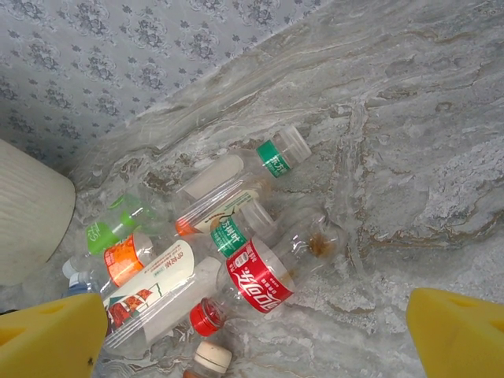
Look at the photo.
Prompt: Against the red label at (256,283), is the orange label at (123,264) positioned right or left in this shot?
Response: Left.

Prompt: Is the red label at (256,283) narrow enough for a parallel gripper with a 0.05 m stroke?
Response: Yes.

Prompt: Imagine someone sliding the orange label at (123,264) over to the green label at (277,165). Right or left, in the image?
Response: Right.

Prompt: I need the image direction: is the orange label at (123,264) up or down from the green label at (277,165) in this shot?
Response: Down.

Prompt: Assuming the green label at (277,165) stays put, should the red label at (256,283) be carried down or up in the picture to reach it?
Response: Up.

